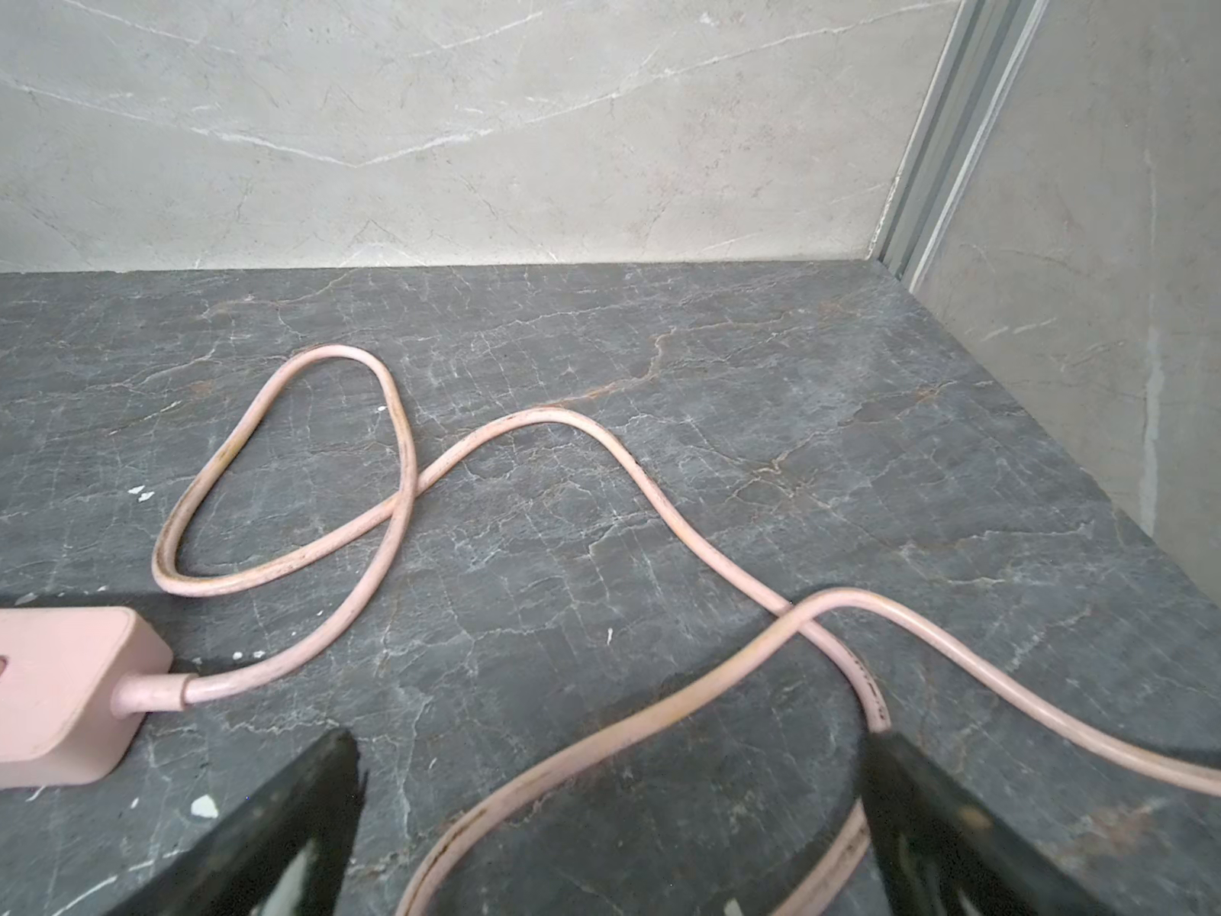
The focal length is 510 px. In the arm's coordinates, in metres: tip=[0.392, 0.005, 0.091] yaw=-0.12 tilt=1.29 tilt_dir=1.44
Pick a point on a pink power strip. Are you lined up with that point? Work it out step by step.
Pink power strip: pixel (18, 675)
Spot straight below the gripper: (610, 860)
Gap right in the picture ~ -0.180 m
Gap up in the picture ~ 0.035 m
Picture right, in the arm's axes = (cos(yaw), sin(yaw)) = (cos(-0.12), sin(-0.12)) = (0.993, -0.120)
Picture up, in the arm's axes = (-sin(yaw), cos(yaw)) = (0.120, 0.993)
Move = gap right * picture right + gap up * picture up = -0.180 * (0.993, -0.120) + 0.035 * (0.120, 0.993) = (-0.175, 0.056) m
New position = tip + move = (0.392, 0.005) + (-0.175, 0.056) = (0.217, 0.061) m
Length of the move = sqrt((-0.175)**2 + 0.056**2) = 0.184 m
Lined up (within 0.02 m)? 0.184 >= 0.02, so no
